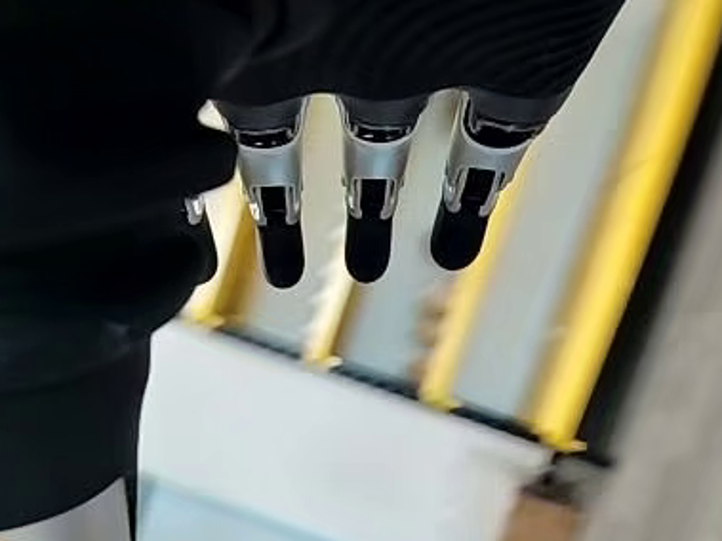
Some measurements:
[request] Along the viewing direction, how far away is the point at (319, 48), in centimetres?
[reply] Somewhere near 7.9 centimetres.
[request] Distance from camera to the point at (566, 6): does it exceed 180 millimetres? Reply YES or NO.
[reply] NO
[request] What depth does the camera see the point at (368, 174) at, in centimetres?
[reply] The point at (368, 174) sits about 16.1 centimetres away.
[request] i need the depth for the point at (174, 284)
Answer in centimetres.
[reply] It's 7.1 centimetres away.
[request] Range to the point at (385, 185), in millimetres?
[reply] Depth: 168 millimetres.
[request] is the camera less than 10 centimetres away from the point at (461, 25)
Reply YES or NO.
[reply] YES
